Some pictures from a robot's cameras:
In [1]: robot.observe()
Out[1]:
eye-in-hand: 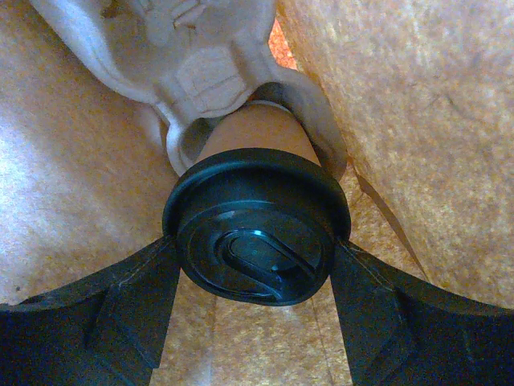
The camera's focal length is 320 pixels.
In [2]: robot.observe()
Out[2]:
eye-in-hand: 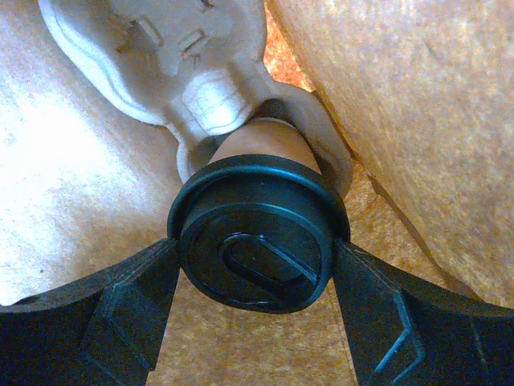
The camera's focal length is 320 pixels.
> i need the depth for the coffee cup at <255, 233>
Somewhere near 13 cm.
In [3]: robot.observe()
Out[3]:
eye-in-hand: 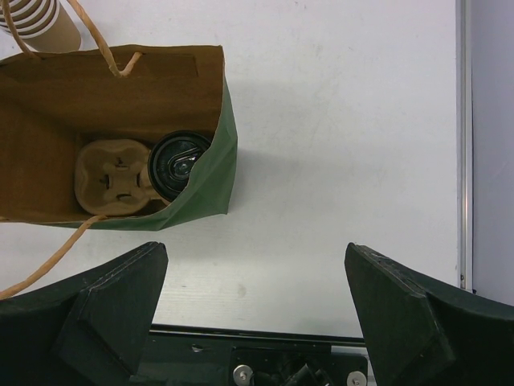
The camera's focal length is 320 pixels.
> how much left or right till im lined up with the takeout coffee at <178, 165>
9 cm left, approximately.
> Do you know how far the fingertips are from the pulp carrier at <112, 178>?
About 39 cm from the pulp carrier at <112, 178>.
